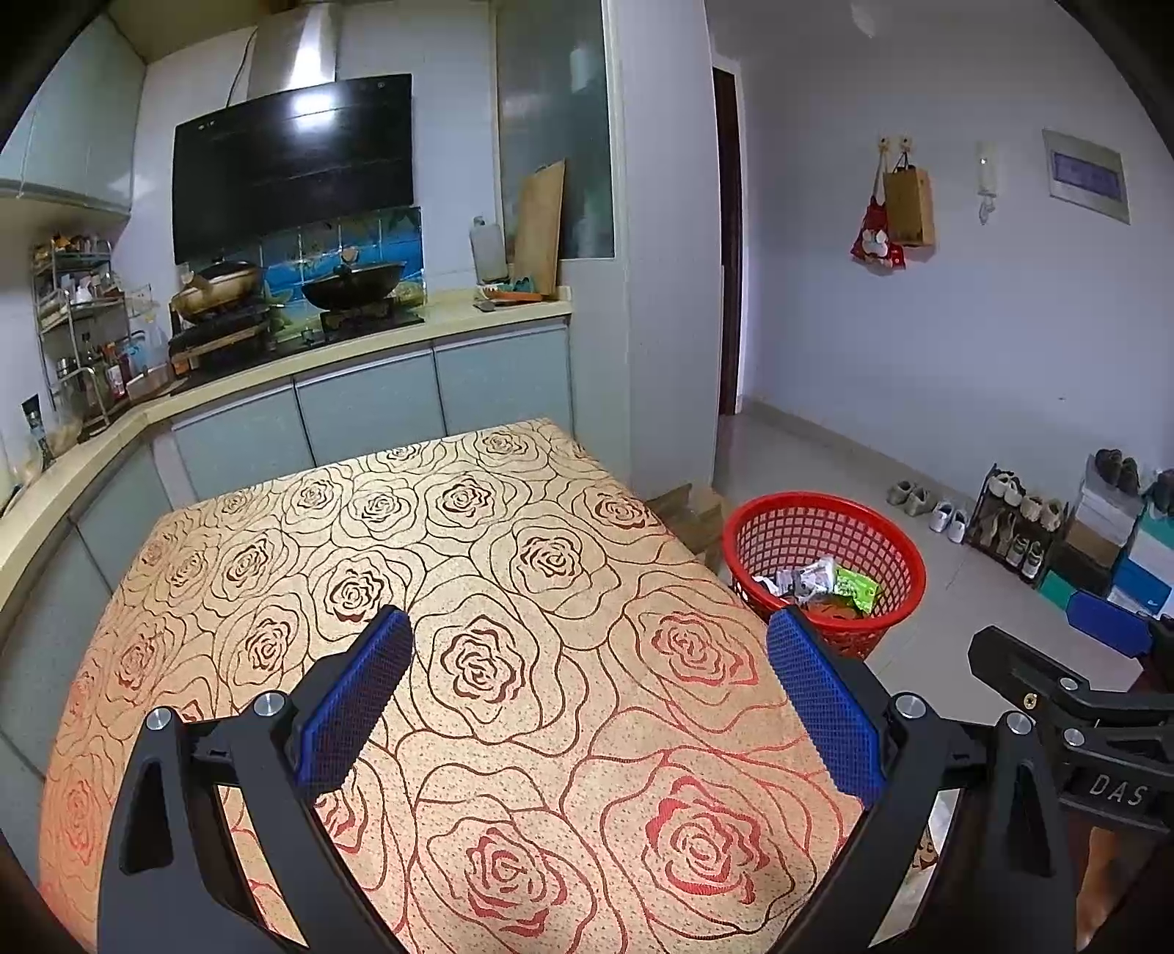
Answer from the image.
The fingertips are 14.4 centimetres off the work surface.
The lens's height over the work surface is 23.9 centimetres.
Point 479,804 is 0.0 centimetres above the work surface.
